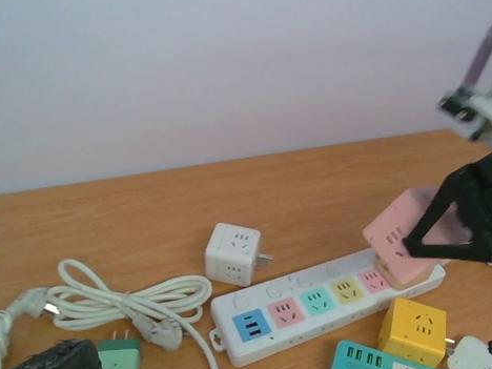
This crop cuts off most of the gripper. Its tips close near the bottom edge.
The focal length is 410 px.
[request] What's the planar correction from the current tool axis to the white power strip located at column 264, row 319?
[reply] left 31 millimeters, down 228 millimeters
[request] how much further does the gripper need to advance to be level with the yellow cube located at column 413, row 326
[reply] approx. 276 millimeters
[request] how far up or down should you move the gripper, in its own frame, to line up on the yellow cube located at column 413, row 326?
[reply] down 223 millimeters
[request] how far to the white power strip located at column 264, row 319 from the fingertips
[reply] approx. 372 millimeters
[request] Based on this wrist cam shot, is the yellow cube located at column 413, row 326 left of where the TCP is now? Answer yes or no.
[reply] no
